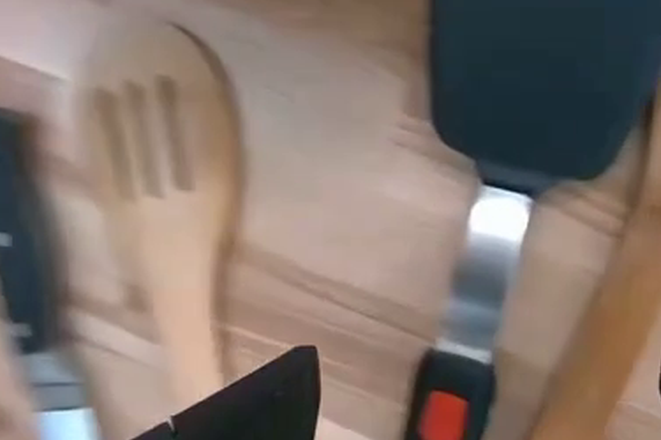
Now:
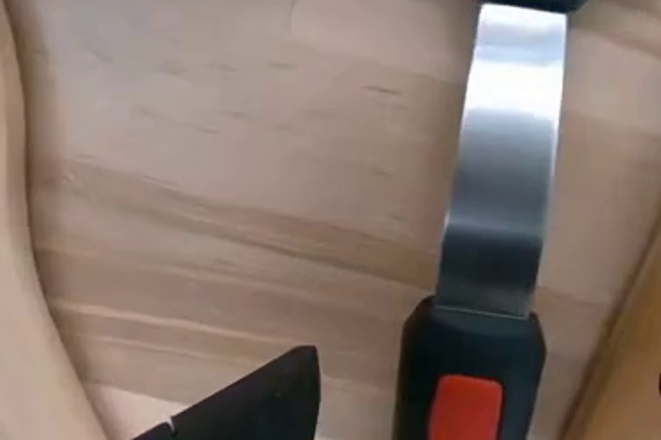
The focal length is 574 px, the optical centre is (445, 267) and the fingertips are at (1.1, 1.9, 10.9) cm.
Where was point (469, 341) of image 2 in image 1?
[451, 372]
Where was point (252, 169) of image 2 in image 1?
[347, 261]
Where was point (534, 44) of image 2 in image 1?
[509, 209]
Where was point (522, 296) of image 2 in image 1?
[485, 350]
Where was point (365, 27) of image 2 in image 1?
[424, 191]
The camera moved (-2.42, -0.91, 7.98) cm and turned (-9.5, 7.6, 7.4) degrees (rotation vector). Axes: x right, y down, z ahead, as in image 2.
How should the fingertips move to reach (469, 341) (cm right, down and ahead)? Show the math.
Match in image 1: (451, 372)
Lens distortion: small
With the camera's turn undone = (451, 372) rotated by (9.5, -7.6, -7.4) degrees = (382, 279)
Shift in x = 382 - 469 = -87 px
Pixels from centre = 382 - 445 = -63 px
Depth = (focal length * move right - pixels from centre * move ahead) / shift = (574 * (-2.42) - (-63) * 7.98) / (-87) = (-1389.08 - (-502.74)) / (-87) = -886.34 / (-87) = 10.2 cm
Right of the camera = (x - centre x) * depth / focal length = (469 - 445) * 10.2 / 574 = 0.4 cm
Down from the camera = (y - centre y) * depth / focal length = (341 - 267) * 10.2 / 574 = 1.3 cm
From the fingertips = (right, down, depth) - fingertips = (0.4, 1.3, 10.2) - (1.1, 1.9, 10.9) = (-0.7, -0.6, -0.7) cm
Would the fingertips close on that exact spot? yes
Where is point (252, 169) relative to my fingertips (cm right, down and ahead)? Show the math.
Match in image 1: (347, 261)
Lens distortion: small, but the parallax is too slight for a reliable depth
Depth ~ 12.3 cm
Right of the camera = (x - centre x) * depth / focal length = (252 - 445) * 12.3 / 574 = -4.1 cm
Down from the camera = (y - centre y) * depth / focal length = (169 - 267) * 12.3 / 574 = -2.1 cm
From the fingertips = (right, down, depth) - fingertips = (-4.1, -2.1, 12.3) - (1.1, 1.9, 10.9) = (-5.2, -4.0, 1.4) cm
Would the fingertips close on that exact spot? no
